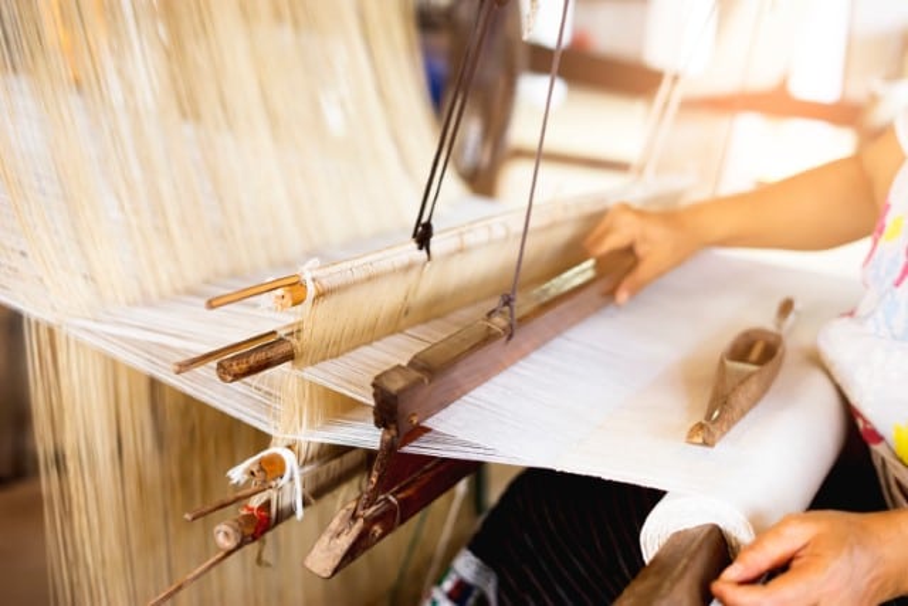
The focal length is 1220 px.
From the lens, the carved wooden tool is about 2.03 metres away.
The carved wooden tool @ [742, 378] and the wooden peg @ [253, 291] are 0.84 metres apart.
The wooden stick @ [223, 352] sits 1.73 metres from the camera.
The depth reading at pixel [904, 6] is 2.98 metres.
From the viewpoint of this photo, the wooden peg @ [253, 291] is 1.71 metres away.
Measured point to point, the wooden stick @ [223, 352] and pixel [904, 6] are 2.05 metres apart.
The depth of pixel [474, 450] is 1.81 metres.
